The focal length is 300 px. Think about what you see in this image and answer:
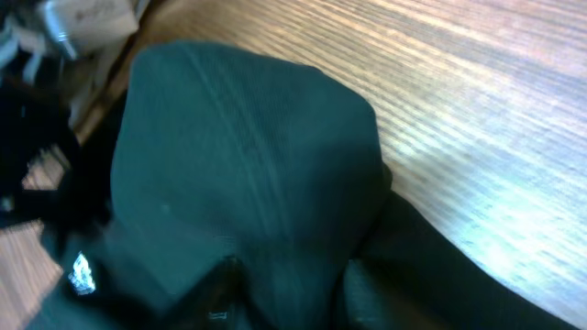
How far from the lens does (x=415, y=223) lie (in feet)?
0.419

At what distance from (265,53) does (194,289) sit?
0.144m

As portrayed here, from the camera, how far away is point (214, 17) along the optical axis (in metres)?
0.199

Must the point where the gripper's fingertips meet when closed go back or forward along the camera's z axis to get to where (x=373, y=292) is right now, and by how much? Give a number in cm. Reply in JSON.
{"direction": "back", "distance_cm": 2.7}

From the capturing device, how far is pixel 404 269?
0.124 m

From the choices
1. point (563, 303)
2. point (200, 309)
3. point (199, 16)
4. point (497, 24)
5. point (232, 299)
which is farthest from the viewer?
point (199, 16)

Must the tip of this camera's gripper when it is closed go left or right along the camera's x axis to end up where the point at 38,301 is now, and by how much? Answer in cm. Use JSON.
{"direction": "left", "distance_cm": 17.0}

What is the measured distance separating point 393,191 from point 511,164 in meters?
0.048

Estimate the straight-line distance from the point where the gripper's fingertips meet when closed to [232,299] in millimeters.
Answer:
19

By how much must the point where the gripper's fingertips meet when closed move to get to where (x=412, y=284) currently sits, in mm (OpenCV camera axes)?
(50, 15, 28)

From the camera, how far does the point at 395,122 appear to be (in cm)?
14.2

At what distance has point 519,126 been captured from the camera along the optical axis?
0.123 m

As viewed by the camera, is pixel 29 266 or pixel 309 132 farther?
pixel 29 266

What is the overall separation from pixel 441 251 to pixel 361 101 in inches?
3.01

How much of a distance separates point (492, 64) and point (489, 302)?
0.101 m

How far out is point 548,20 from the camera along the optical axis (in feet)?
0.419

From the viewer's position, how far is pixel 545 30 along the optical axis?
127 millimetres

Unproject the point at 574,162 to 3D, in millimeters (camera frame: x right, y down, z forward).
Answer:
(110, 0, 114)

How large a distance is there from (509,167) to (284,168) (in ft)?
0.303

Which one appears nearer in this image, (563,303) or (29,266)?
(563,303)

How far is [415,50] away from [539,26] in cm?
5.1

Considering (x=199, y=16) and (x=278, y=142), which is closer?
(x=278, y=142)

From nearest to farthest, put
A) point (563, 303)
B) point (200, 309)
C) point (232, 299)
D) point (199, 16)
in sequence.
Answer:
point (200, 309), point (232, 299), point (563, 303), point (199, 16)

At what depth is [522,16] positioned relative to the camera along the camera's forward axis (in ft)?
0.433

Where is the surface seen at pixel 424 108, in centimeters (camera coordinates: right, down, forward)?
(6.2, -2.6, 13.8)

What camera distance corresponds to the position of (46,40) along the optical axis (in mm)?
181

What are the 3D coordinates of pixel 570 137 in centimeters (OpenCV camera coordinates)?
(11.0, -1.1, 11.6)
